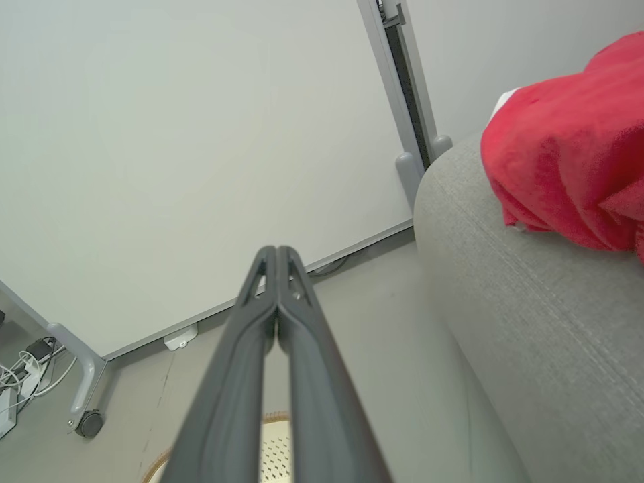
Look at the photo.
depth reading for point x=51, y=394 - 94.2 centimetres
nearer the camera, point x=444, y=149 or point x=592, y=317 - point x=592, y=317
closer to viewer point x=420, y=72 vs point x=166, y=394 - point x=420, y=72
farther target (point x=358, y=97, point x=356, y=316) - point x=356, y=316
